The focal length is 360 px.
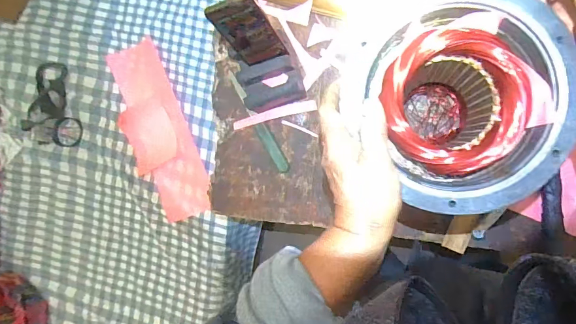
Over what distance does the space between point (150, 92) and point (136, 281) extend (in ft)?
1.718

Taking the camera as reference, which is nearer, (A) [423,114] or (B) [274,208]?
(A) [423,114]

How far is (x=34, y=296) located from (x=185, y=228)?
0.490 meters

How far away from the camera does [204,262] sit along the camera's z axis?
1010 mm

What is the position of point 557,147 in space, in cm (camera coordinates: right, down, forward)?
(24.0, -1.3, 29.7)

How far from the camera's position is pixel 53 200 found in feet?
3.594

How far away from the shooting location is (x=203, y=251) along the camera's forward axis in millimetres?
1013

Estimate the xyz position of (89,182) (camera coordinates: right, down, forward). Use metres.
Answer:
(-0.527, 0.054, 1.067)

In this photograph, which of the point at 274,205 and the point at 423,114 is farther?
the point at 274,205

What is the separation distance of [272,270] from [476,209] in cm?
19.2

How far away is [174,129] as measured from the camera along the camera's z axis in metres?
0.988

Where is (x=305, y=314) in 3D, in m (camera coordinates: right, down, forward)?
(0.015, 0.118, 0.289)

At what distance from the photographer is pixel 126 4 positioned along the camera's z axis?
1.011m

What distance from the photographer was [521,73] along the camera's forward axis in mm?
317

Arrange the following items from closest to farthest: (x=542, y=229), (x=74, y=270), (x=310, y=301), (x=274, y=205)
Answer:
(x=310, y=301), (x=542, y=229), (x=274, y=205), (x=74, y=270)

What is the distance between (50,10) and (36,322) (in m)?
0.880

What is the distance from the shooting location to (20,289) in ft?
3.740

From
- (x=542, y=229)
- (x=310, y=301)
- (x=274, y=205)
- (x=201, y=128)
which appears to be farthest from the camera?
(x=201, y=128)

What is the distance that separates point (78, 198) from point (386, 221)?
1018 mm

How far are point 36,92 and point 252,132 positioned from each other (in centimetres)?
71.8

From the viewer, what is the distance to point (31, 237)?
1.156m

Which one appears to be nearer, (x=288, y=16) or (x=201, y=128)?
(x=288, y=16)

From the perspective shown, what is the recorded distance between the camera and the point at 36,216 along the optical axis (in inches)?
44.88
